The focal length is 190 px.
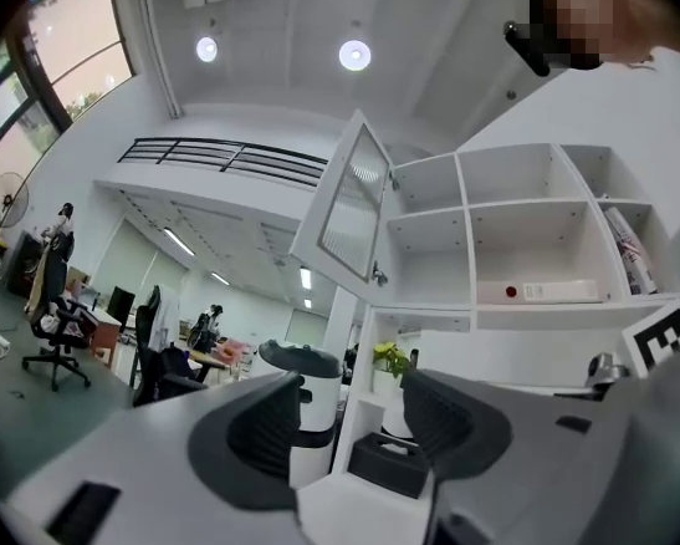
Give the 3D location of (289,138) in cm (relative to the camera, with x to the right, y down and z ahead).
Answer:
(-94.5, -240.6, 297.8)

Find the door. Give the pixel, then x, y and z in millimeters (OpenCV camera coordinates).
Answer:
(357, 207), at (47, -184, 513)

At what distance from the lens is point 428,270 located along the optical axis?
0.719 metres

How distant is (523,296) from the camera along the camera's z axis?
307 millimetres

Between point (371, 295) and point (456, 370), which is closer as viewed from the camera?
point (371, 295)

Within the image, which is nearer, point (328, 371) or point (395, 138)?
point (328, 371)

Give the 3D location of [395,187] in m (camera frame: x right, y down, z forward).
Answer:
(0.238, -0.374, 0.758)

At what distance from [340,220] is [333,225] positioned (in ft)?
0.097

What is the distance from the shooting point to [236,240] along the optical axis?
3.362m

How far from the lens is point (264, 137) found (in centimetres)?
289.6

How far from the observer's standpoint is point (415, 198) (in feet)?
2.877

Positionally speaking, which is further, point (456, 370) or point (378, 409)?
point (456, 370)

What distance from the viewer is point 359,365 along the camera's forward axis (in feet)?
1.534

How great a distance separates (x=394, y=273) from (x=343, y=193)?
0.360 m

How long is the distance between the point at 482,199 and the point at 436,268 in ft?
1.352

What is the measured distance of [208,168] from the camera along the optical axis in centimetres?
245.3

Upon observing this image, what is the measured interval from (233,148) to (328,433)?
153.12 inches

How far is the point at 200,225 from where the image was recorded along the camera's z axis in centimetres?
317.2
